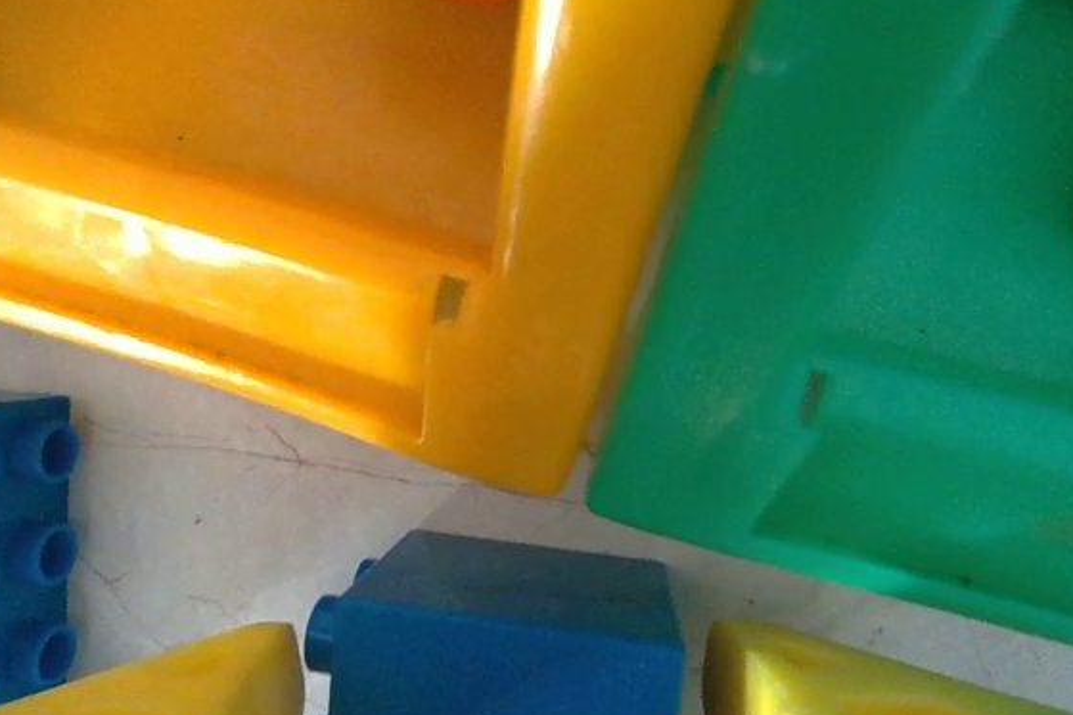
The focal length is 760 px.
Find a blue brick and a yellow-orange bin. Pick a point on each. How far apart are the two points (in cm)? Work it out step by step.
Blue brick: pixel (504, 700), depth ≈ 8.1 cm
Yellow-orange bin: pixel (253, 158), depth ≈ 11.0 cm
Difference in the image plane ≈ 7.6 cm
Depth difference = 11.0 − 8.1 = 2.9 cm
Straight-line distance = √(difference in the image plane² + depth difference²) = √(7.6² + 2.9²) = 8.1 cm
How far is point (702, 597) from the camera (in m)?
0.108
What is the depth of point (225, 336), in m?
0.077
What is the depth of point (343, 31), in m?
0.107
